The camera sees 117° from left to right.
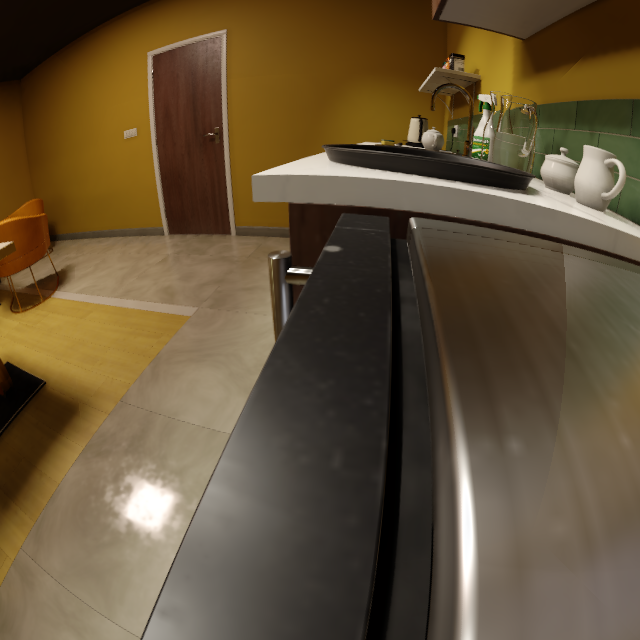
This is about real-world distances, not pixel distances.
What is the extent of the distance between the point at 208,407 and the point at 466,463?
1250 millimetres

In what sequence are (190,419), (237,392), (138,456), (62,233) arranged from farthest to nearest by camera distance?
1. (62,233)
2. (237,392)
3. (190,419)
4. (138,456)

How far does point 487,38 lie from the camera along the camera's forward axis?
0.896m

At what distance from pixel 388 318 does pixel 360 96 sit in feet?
8.672

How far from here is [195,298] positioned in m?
1.912

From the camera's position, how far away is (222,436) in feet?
3.495

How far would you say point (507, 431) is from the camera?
79mm

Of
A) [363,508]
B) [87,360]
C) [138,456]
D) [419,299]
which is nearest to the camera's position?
[363,508]

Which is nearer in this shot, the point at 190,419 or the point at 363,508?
the point at 363,508

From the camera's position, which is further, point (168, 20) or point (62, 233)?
point (62, 233)

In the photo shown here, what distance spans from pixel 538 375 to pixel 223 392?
1.285 meters

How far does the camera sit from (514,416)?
83 millimetres

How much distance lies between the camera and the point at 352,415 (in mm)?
92

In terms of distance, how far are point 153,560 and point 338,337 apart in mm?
1006

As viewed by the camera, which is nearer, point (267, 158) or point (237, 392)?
point (237, 392)

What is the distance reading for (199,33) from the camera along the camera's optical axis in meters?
1.852

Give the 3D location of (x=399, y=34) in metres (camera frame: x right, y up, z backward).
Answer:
(0.625, 2.244, -1.687)

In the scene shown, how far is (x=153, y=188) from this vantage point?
2809 millimetres

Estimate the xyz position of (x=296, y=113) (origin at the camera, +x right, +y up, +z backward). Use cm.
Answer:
(-19.6, 172.3, -222.6)

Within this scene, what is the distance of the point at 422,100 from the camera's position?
1.977 meters

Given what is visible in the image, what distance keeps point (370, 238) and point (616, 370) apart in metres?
0.183

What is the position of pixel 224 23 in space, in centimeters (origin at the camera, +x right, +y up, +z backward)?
(-83.9, 260.6, -178.8)

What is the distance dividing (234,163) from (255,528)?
300.0 centimetres
